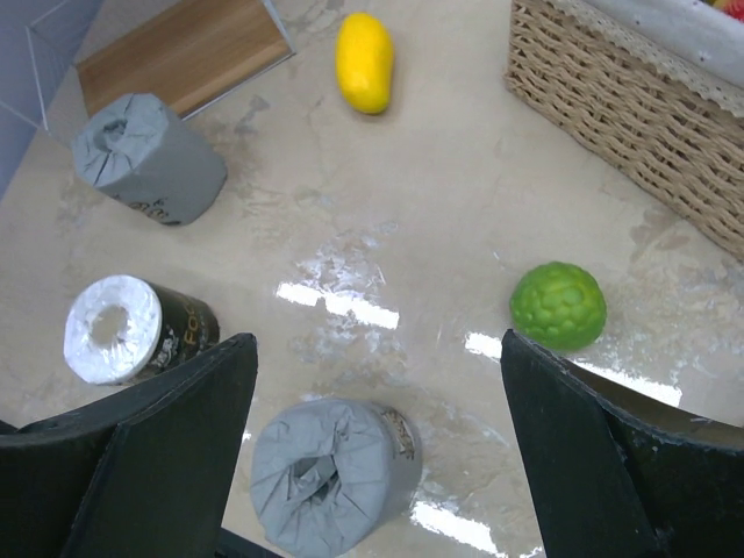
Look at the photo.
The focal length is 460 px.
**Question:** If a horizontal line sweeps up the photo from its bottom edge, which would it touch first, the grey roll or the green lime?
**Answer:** the grey roll

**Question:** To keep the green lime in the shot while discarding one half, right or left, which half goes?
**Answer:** left

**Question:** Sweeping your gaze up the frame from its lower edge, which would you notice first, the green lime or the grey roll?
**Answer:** the grey roll

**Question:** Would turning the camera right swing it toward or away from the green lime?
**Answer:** toward

